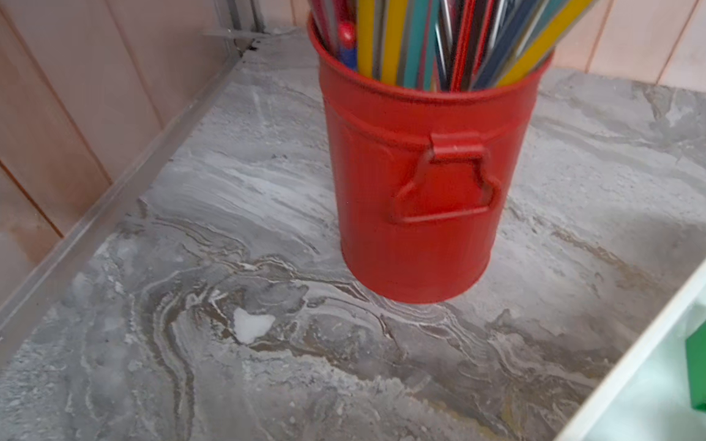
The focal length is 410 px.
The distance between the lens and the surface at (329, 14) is 13.7 cm.
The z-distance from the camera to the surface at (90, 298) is 23.5 cm.
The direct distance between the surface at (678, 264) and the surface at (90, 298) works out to 33.3 cm.
